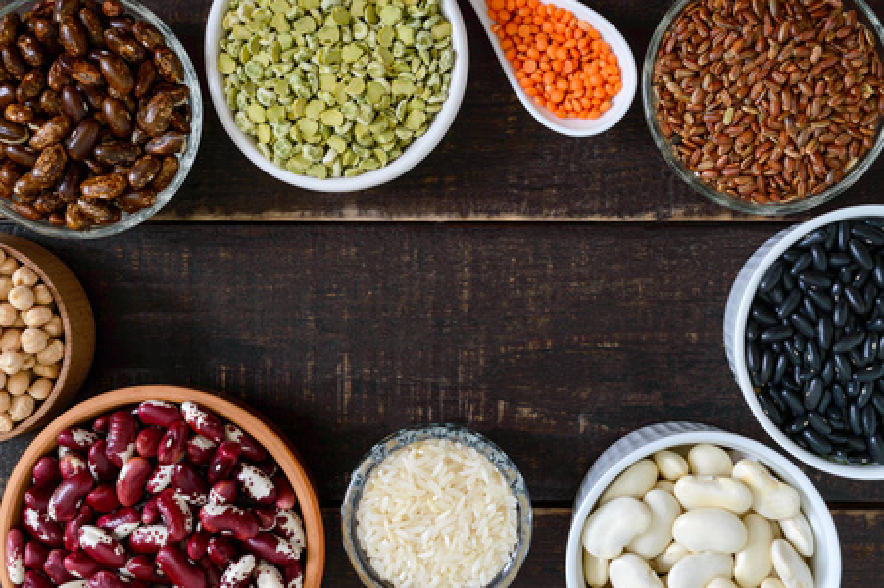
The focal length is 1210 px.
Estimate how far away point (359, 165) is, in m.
0.36
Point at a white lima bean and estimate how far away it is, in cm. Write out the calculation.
Position in the image: (714, 492)
Edge pixels: (675, 489), (751, 498)
Span in pixels = sqrt((751 - 675)^2 + (498 - 489)^2) = 77 px
Actual span: about 2.3 cm
Depth = focal length * actual span / span in pixels = 1210 * 2.3 / 77 = 36.1 cm
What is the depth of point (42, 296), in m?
0.37
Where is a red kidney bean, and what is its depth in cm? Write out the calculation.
Position in the image: (228, 520)
Edge pixels: (200, 512), (257, 530)
Span in pixels = sqrt((257 - 200)^2 + (530 - 512)^2) = 60 px
Actual span: about 1.7 cm
Depth = focal length * actual span / span in pixels = 1210 * 1.7 / 60 = 34.3 cm
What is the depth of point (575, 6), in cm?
36.8
